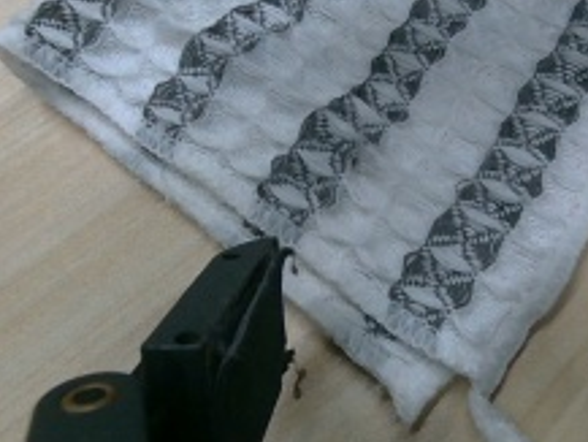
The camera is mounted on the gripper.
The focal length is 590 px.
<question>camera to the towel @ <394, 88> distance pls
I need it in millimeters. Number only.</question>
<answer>140</answer>
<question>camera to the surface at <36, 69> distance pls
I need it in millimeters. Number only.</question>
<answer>152</answer>
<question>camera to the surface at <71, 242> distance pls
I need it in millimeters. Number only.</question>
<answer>138</answer>
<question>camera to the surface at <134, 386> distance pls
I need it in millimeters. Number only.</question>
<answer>68</answer>
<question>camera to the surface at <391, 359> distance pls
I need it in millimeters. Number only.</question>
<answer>112</answer>
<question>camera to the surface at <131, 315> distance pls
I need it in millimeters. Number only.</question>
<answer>128</answer>
